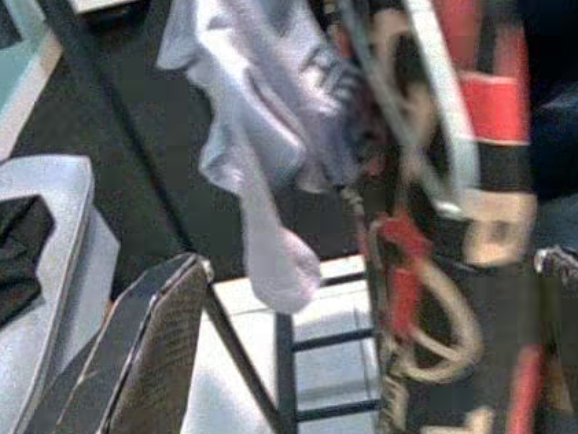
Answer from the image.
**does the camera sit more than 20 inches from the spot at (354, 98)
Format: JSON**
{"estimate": false}

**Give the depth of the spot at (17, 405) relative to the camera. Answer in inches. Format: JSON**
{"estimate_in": 26}

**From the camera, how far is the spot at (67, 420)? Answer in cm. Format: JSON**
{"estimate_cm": 7}

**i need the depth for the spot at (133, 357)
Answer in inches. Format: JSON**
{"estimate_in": 3}

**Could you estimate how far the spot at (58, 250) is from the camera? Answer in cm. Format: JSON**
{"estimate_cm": 82}

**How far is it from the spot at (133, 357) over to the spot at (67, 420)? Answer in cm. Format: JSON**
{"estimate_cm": 1}

